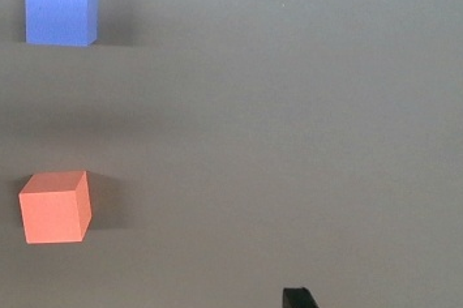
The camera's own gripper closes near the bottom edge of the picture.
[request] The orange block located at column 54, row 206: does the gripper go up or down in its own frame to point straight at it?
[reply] Down.
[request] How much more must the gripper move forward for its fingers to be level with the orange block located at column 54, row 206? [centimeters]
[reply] 36.9 centimeters.
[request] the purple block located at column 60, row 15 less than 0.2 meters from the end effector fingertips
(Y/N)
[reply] N.
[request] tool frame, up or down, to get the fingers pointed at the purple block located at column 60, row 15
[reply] Up.
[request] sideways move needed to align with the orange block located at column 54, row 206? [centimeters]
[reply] Left 10.7 centimeters.
